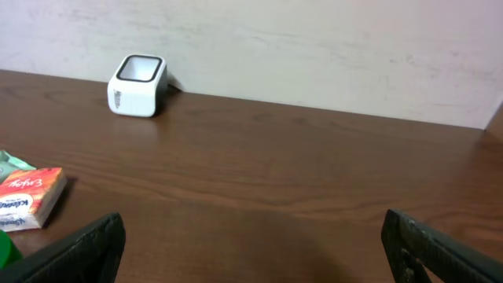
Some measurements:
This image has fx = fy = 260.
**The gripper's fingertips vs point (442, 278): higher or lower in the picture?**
Higher.

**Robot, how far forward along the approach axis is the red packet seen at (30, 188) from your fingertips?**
14.9 cm.

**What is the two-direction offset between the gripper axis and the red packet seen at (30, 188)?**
23.3 cm to the left; 8.6 cm down.

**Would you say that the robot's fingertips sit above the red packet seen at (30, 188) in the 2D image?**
No.

